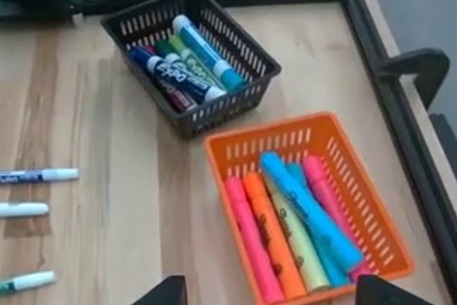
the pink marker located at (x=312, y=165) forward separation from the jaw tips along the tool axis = 28.8cm
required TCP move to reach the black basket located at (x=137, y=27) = 10.5cm left, 6.8cm up, 40.9cm forward
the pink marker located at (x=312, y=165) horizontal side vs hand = right
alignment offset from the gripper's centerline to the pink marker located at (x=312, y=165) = 6.2cm right, 4.6cm down
